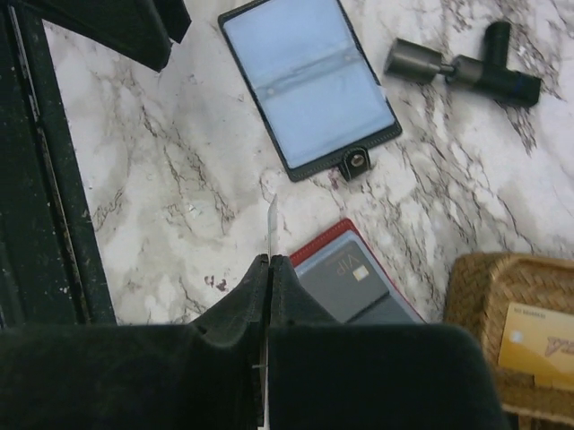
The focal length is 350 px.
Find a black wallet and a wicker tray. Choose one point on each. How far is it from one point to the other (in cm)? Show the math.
Black wallet: pixel (311, 81), depth ≈ 29.3 cm
Wicker tray: pixel (487, 281), depth ≈ 23.6 cm
Gap across the image ≈ 19.6 cm
Depth gap = 29.3 − 23.6 = 5.7 cm
Distance = √(gap across the image² + depth gap²) = √(19.6² + 5.7²) = 20.4 cm
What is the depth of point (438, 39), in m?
0.304
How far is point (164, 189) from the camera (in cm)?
29.7
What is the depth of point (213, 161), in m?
0.299
